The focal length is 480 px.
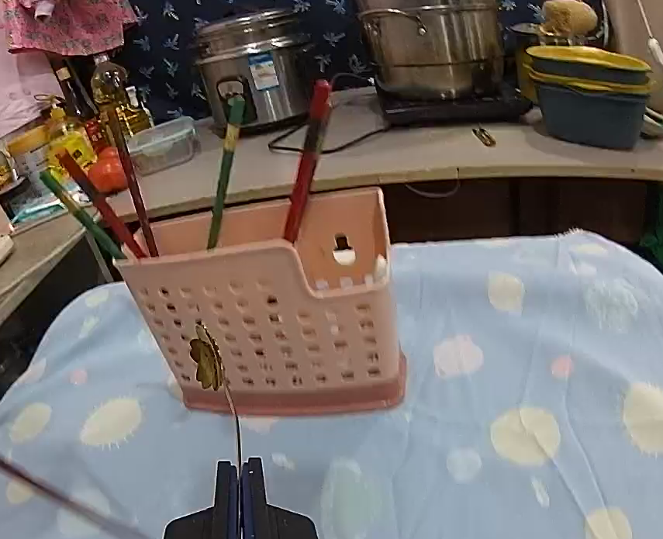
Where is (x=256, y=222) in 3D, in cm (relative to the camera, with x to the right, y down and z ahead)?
(-5.4, -3.5, 35.0)

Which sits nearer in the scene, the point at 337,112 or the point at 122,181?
the point at 122,181

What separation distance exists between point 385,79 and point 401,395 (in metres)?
0.703

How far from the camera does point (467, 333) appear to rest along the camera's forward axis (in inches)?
15.75

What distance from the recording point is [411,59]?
2.623 feet

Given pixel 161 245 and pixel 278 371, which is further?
pixel 161 245

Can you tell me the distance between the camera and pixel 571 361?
343 mm

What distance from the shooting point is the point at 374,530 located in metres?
0.261

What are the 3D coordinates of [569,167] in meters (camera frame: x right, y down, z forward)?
(0.354, -0.161, 0.640)

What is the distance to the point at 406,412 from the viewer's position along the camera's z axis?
0.339 meters

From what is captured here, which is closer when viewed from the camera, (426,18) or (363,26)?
(426,18)

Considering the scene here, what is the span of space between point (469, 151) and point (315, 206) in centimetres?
46.8

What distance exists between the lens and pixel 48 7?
887 millimetres

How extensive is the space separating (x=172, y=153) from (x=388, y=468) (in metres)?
0.801

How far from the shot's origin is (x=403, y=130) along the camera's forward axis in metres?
0.853

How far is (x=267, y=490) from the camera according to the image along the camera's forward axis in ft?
0.981

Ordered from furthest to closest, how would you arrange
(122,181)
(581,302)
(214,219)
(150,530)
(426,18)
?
(122,181), (426,18), (581,302), (214,219), (150,530)

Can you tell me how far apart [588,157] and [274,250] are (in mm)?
607

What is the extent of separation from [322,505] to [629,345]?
0.279 m

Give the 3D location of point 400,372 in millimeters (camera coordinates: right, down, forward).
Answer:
(53, 75, 353)

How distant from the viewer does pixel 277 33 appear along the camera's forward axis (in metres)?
0.915

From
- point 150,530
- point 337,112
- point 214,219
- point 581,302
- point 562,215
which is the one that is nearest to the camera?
point 150,530

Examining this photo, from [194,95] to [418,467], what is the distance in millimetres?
1254
